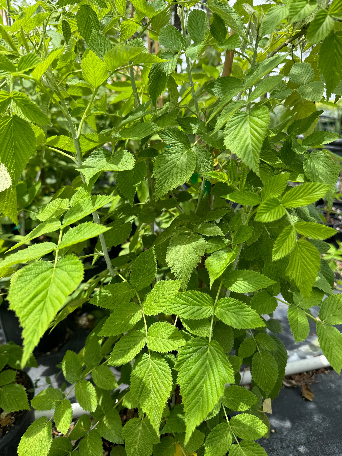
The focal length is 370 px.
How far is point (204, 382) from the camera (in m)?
0.337
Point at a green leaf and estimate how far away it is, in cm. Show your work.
Pixel: (42, 296)
Edges: (22, 362), (68, 255)
Span in the image = √((68 - 22)² + (362 - 255)²) = 116 px
Actual span ≈ 9.3 cm
Depth = focal length · actual span / span in the image = 370 · 9.3 / 116 = 29.7 cm
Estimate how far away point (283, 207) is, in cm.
32.9
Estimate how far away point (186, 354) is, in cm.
35.2
